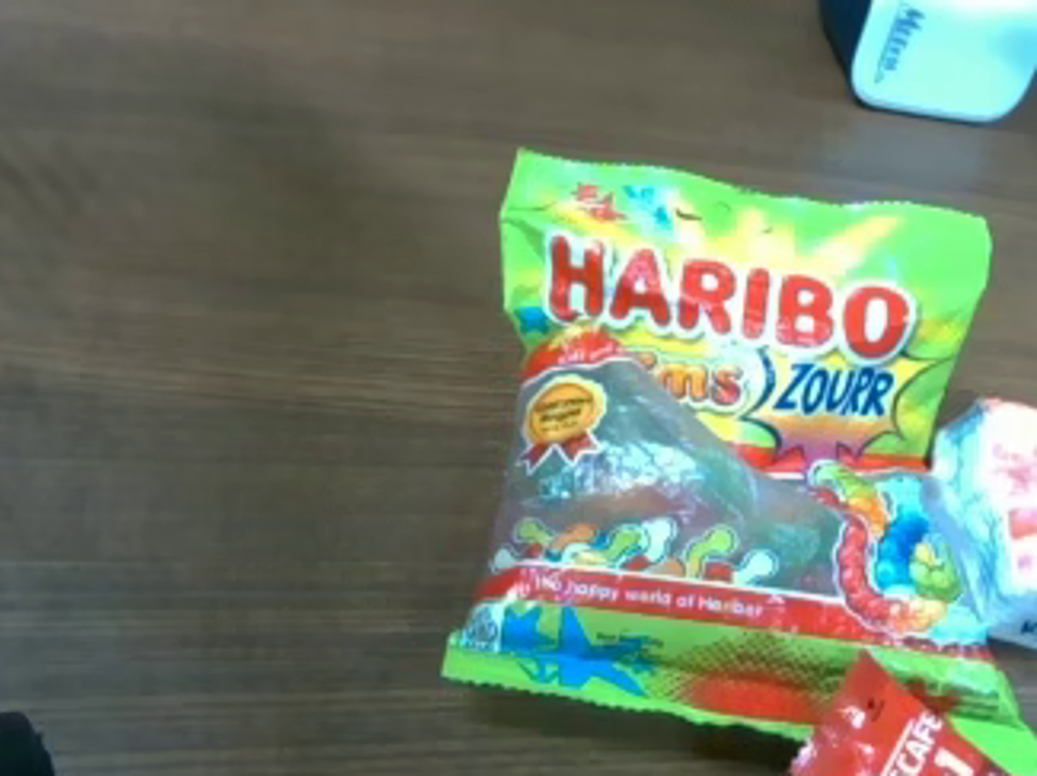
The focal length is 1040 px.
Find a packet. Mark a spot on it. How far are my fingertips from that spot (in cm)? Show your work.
Where the fingertips would meet: pixel (584, 772), depth ≈ 9.5 cm
Packet: pixel (792, 304), depth ≈ 29.2 cm
Ahead = object depth - fingertip depth = 29.2 - 9.5 = 19.7 cm
Right of the fingertips ≈ 5.7 cm
Down from the fingertips ≈ -6.2 cm
Total distance = √(ahead² + right² + down²) = √(19.7² + 5.7² + (-6.2)²) = 21.4 cm
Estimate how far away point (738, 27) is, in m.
0.508
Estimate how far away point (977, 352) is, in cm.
37.2
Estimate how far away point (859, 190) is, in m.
0.430
